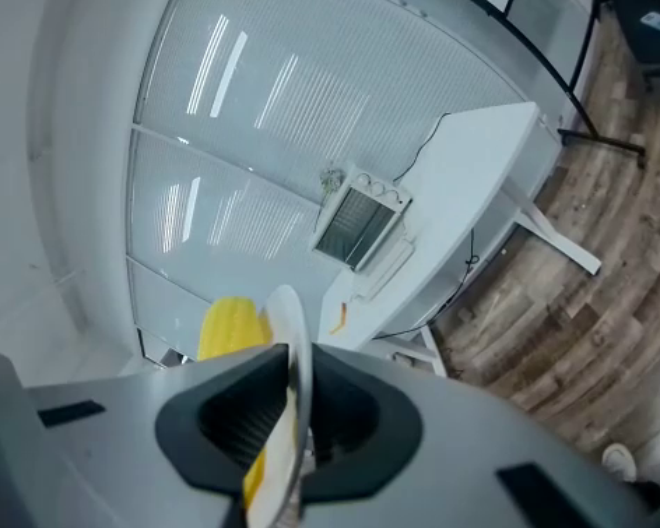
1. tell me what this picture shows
a tilted wide-angle view from a gripper holding a thin white plate-like object by something yellow, with a white table, a small oven-like appliance and a wood-look floor beyond it.
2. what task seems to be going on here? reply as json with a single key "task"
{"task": "holding and moving a white plate-like object with a gripper"}
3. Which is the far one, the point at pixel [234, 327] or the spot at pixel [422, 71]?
That's the spot at pixel [422, 71].
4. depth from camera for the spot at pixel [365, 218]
That's 43.7 inches.
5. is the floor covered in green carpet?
no, the floor has a brown wood-look finish.
